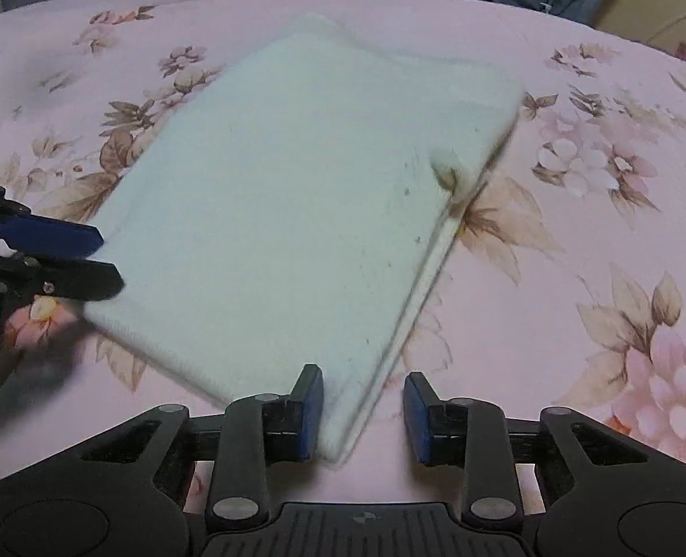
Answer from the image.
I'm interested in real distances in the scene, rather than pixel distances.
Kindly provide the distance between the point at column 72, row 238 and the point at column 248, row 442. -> About 17 centimeters.
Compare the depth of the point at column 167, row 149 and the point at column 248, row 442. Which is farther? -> The farther one is the point at column 167, row 149.
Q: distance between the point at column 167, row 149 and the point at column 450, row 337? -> 17 centimeters or so.
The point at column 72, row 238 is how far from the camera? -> Depth: 19 centimeters.
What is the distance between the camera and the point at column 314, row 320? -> That's 16 centimeters.
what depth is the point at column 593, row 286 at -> Close to 18 centimeters.
